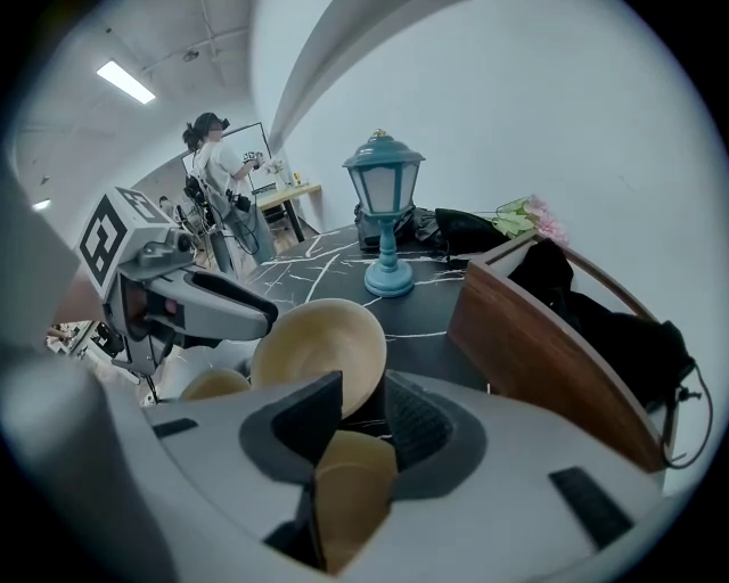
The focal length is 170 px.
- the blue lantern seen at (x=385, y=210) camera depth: 6.5 inches.
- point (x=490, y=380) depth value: 5.0 inches.
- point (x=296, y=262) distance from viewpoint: 13.8 inches.
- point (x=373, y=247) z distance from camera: 12.9 inches.
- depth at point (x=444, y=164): 16.3 inches.
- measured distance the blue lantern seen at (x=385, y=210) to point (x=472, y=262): 3.9 inches.
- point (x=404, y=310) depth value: 8.4 inches.
